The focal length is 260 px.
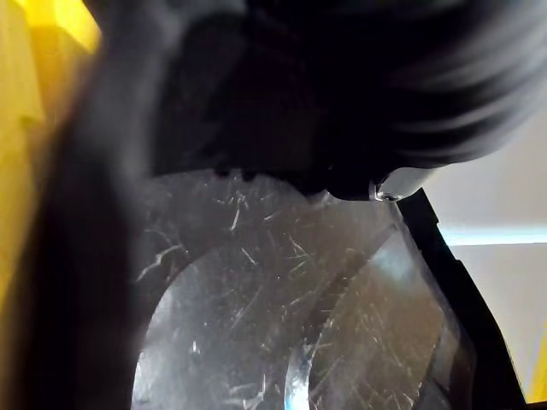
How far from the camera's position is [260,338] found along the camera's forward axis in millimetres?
75

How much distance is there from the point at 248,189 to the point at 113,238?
0.04m

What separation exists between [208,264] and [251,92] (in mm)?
48

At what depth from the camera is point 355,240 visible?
11.9 centimetres

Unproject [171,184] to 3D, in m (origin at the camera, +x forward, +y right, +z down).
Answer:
(0.066, -0.027, -0.008)

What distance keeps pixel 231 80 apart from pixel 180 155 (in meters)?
0.02

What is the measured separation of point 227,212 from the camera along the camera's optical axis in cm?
7.7

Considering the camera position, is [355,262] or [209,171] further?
[355,262]

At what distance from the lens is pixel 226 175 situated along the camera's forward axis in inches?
3.09

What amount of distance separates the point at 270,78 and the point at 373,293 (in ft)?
0.32

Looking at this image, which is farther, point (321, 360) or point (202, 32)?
point (321, 360)

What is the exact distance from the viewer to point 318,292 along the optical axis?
3.81 inches

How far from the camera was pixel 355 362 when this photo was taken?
9.6 cm

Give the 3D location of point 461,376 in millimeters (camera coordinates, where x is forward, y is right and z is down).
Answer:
(133, 95, 84)

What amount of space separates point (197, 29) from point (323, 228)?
0.08 m

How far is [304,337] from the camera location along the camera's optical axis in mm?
87

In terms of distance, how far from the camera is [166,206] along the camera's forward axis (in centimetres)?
6.4

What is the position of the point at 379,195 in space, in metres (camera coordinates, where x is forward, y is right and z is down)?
(0.090, 0.035, -0.007)

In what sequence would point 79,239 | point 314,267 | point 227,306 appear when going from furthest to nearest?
point 314,267
point 227,306
point 79,239

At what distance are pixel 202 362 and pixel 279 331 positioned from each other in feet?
0.09

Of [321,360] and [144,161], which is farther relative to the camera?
[321,360]

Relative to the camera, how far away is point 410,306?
0.13 m

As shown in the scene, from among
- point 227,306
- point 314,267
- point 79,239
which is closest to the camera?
point 79,239
